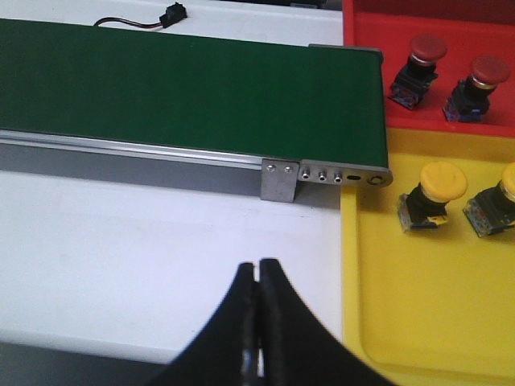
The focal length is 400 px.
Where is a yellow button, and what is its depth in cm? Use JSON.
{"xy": [442, 180], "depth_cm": 32.4}
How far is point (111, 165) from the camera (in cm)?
42.5
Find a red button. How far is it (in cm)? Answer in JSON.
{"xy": [428, 47], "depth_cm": 41.1}
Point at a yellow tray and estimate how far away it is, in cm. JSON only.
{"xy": [430, 293], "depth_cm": 35.2}
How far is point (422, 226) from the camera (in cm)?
36.3
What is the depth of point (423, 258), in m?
0.369
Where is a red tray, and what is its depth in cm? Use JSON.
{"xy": [475, 28], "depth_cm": 54.9}
